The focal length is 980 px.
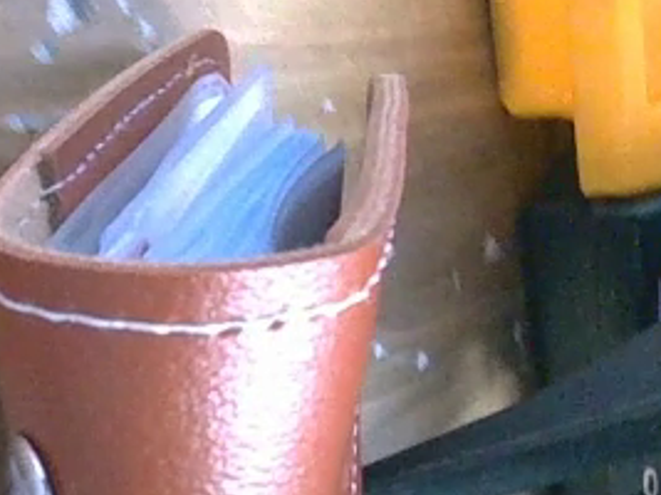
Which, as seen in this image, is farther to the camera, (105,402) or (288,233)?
(288,233)

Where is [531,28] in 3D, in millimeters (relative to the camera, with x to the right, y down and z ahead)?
(37, -41, 202)

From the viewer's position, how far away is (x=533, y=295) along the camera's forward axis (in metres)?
0.233

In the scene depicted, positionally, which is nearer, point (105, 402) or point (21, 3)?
point (105, 402)

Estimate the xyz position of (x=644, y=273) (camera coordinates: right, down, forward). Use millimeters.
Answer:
(57, 6, 191)

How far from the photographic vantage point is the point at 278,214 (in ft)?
0.324

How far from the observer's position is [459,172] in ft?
0.668

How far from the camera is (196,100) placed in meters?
0.111

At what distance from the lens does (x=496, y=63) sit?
0.218m

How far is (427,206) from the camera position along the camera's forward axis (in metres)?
0.191

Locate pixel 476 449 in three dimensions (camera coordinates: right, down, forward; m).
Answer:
(0.021, 0.030, 0.145)

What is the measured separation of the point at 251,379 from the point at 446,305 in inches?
5.66

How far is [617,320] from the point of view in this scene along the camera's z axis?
202 mm

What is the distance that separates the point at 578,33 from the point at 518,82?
29 mm

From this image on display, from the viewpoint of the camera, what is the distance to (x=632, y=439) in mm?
146

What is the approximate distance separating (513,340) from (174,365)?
18.3cm

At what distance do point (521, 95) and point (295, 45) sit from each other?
2.87 inches

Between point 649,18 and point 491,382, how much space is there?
0.081m

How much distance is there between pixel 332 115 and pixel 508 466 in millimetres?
61

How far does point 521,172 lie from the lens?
0.763 feet

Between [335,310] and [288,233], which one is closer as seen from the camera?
[335,310]
